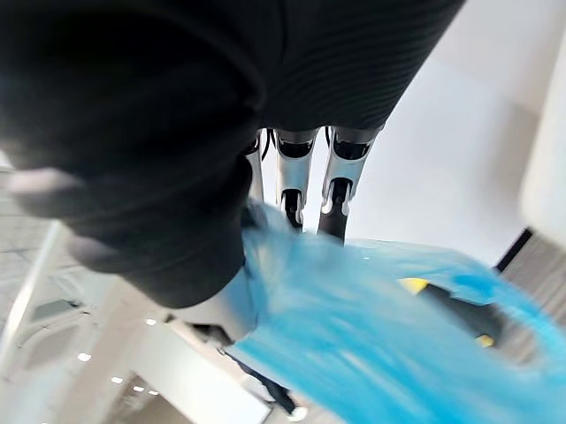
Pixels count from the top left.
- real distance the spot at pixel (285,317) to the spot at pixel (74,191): 4 inches
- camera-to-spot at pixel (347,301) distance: 4 inches
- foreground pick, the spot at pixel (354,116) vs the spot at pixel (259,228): the spot at pixel (354,116)
